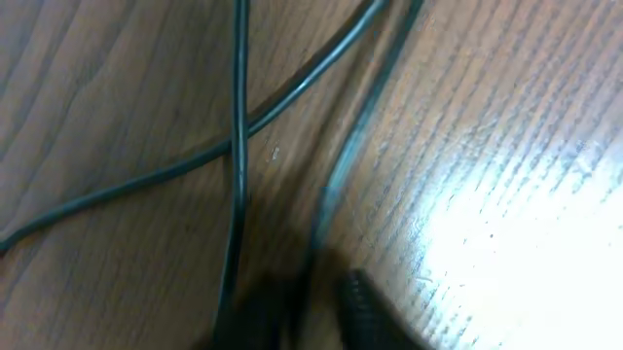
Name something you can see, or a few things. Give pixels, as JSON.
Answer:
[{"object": "black cable", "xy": [326, 198]}]

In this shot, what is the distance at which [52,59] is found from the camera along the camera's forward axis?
0.109 m

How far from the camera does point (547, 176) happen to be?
0.091 metres

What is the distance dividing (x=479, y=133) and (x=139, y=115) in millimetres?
109

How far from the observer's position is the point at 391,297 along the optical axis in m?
0.099

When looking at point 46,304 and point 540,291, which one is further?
point 46,304

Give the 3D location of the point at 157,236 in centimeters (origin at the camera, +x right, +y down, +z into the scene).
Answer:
(-5.4, 2.1, 10.9)

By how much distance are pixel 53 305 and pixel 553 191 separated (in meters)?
0.174

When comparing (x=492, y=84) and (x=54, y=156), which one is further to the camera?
(x=54, y=156)

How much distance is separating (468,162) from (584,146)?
1.25 inches

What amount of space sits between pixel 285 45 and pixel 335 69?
1.7cm

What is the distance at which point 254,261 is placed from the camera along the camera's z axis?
0.342 ft

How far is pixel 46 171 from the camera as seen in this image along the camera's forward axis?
0.113 meters

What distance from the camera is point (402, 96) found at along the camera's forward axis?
0.310ft

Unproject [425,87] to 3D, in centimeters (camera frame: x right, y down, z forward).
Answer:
(3.3, -2.6, 9.3)

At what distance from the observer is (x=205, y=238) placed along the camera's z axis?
10.6 cm

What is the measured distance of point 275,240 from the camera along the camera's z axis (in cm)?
10.3
